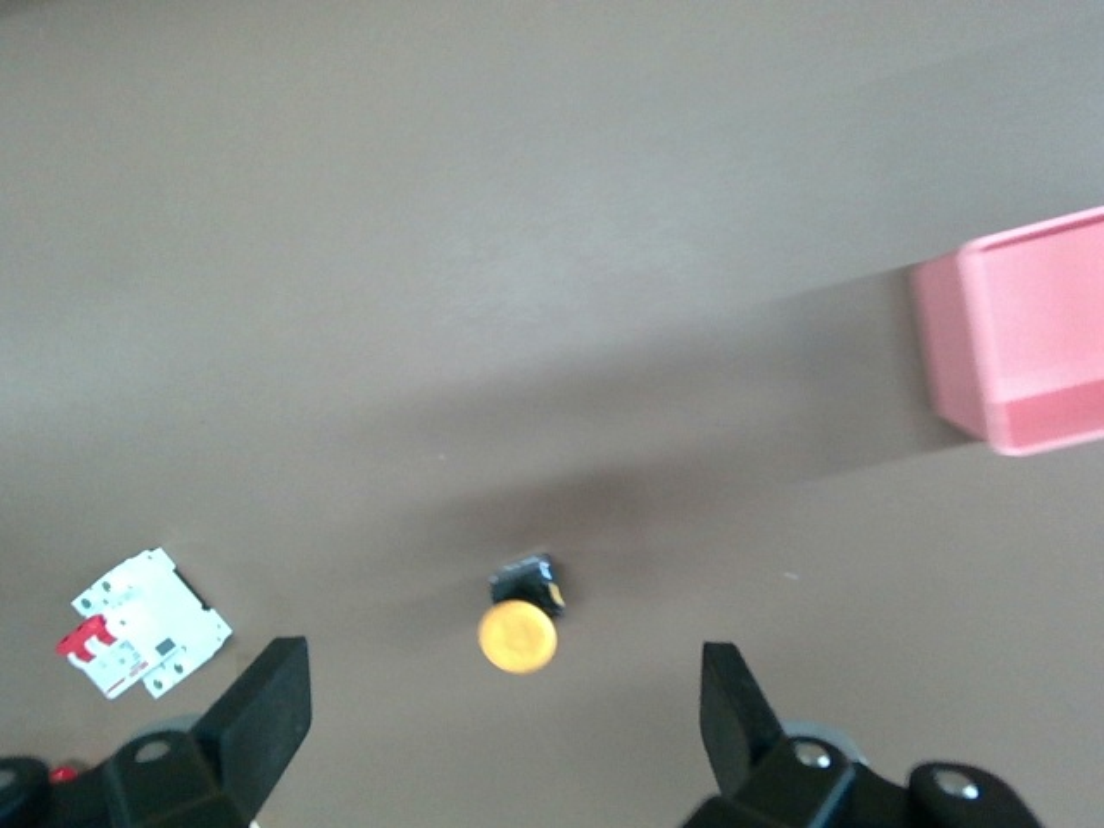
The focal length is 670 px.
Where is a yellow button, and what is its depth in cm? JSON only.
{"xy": [514, 628], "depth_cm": 34.7}
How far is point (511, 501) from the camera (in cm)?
41.8
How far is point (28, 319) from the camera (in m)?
0.417
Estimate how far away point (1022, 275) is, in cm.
38.3
